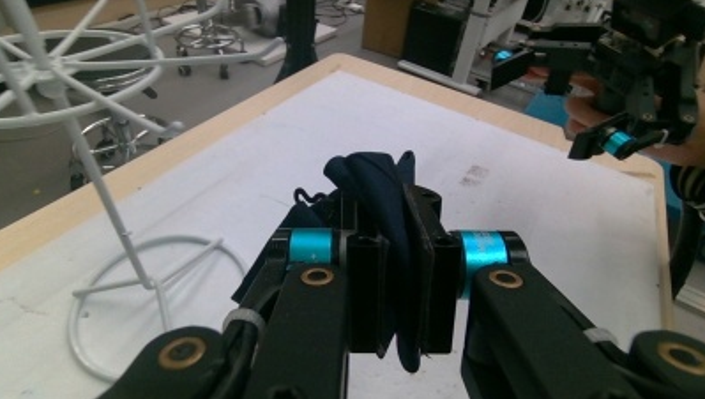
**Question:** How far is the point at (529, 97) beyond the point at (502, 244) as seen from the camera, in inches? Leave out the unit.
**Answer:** 79.2

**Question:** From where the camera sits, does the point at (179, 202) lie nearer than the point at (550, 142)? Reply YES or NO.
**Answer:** YES

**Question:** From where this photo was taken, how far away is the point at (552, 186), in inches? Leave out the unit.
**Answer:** 19.1

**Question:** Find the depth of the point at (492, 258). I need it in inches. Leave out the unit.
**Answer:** 3.2

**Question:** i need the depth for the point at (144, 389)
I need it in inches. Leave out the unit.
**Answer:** 1.9

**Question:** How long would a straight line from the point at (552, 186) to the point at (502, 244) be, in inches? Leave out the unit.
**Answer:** 18.0

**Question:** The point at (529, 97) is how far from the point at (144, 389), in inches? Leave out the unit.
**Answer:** 92.5

